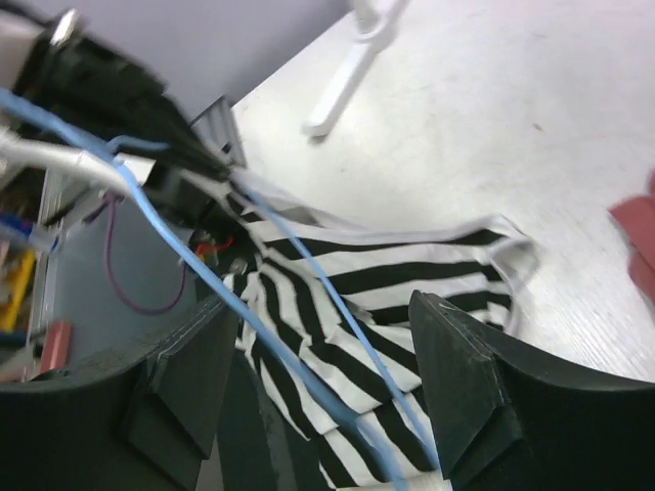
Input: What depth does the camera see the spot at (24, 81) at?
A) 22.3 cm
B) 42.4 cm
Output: A
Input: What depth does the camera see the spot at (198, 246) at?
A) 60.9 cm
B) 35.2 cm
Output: A
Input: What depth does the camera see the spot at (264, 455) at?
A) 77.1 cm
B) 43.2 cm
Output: B
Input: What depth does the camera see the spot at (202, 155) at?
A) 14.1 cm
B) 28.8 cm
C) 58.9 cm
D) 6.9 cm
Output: B
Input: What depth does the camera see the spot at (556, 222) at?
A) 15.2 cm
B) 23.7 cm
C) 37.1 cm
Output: C
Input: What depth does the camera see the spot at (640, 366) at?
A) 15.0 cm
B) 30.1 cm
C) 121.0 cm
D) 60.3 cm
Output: B
